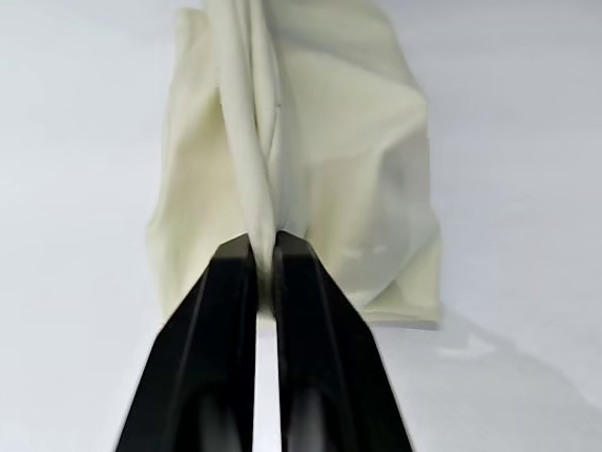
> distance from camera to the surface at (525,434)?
That's 147 mm.
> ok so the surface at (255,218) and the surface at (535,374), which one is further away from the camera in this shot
The more distant is the surface at (535,374).
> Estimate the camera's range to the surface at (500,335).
It's 164 mm away.
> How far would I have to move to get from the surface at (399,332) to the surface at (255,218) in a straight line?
About 116 mm apart.
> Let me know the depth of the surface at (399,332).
Roughly 162 mm from the viewpoint.
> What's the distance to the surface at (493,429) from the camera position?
149 mm or so.
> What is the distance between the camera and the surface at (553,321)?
Somewhere near 165 mm.
